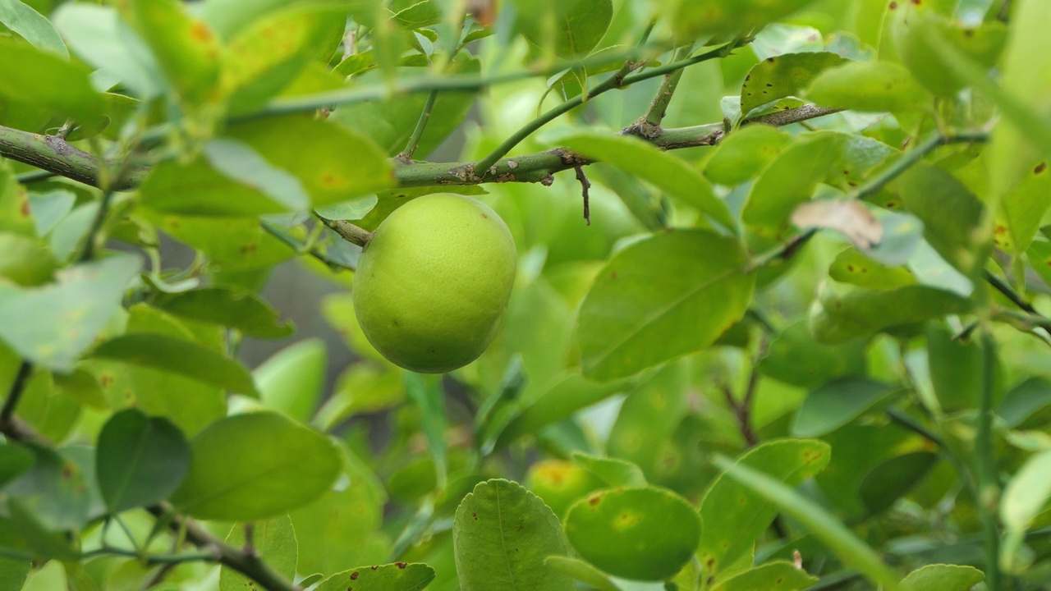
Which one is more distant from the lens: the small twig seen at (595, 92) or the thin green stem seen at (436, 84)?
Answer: the small twig
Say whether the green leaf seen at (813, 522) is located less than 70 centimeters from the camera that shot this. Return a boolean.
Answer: true
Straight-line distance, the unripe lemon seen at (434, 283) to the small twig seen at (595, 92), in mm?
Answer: 79 millimeters
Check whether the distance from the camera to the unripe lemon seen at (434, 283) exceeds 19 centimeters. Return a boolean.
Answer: true
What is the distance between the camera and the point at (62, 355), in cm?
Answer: 31.4 centimeters
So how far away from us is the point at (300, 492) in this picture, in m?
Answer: 0.394 meters
